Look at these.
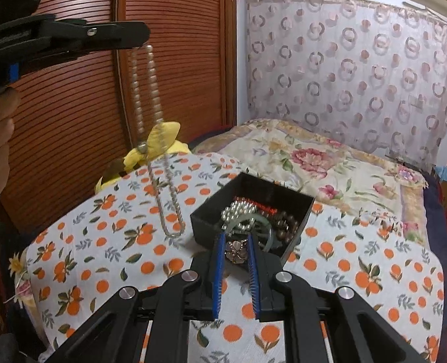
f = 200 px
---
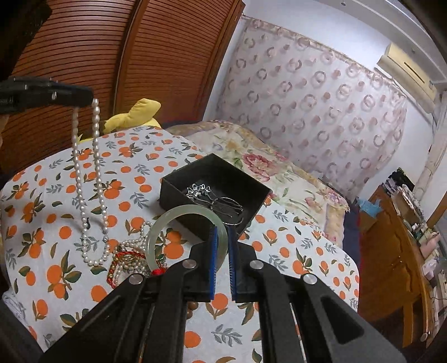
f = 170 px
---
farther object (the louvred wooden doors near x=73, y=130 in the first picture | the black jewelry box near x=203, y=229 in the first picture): The louvred wooden doors.
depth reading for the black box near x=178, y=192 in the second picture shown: 21.5 cm.
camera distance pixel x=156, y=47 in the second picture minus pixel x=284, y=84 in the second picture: -101.7 cm.
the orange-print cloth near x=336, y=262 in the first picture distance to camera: 23.9 cm.
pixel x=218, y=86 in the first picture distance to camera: 122.6 cm.
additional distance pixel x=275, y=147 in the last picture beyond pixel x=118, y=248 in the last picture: 185.8 cm.
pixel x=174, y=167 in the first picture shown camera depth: 47.2 cm.
